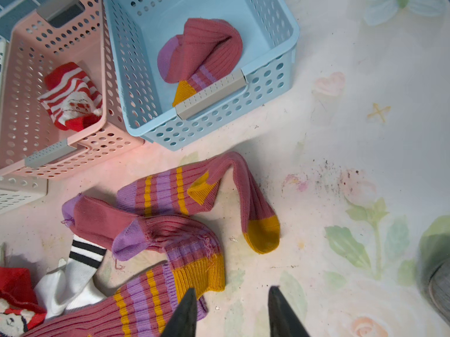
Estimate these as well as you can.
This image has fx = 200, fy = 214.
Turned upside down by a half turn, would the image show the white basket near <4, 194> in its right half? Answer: yes
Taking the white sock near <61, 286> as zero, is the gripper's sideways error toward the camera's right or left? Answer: right
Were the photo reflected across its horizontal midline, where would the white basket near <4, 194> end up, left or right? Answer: left
